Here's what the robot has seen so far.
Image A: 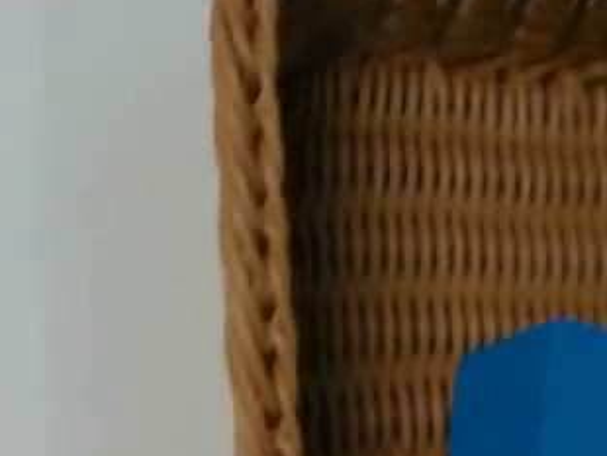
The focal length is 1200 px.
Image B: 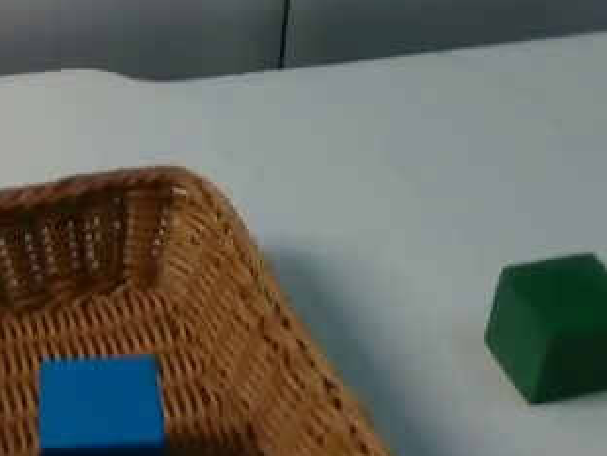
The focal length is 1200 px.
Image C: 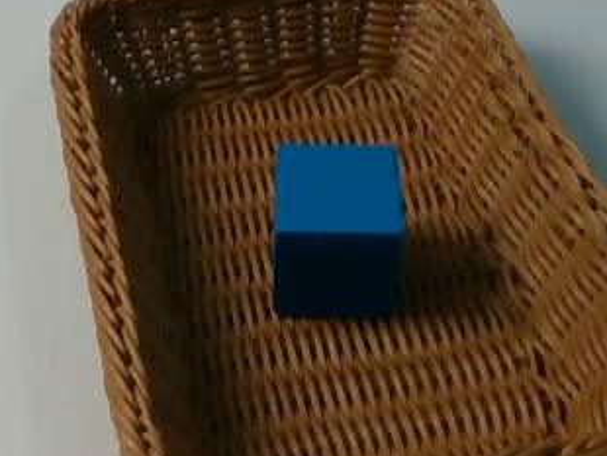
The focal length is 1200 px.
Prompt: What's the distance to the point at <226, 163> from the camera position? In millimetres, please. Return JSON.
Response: {"result_mm": 565}

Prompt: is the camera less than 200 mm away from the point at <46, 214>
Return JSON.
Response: {"result": false}

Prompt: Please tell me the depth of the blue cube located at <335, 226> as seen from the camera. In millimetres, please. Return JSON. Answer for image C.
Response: {"result_mm": 462}

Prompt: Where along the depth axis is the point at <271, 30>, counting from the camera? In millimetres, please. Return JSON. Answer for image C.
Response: {"result_mm": 591}

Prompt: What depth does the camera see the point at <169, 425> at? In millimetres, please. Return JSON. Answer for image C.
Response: {"result_mm": 419}

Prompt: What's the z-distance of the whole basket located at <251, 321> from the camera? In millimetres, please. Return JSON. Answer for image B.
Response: {"result_mm": 540}

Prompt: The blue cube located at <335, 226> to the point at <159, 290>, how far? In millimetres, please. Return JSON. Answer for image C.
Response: {"result_mm": 86}

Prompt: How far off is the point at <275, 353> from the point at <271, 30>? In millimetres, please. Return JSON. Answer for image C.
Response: {"result_mm": 180}

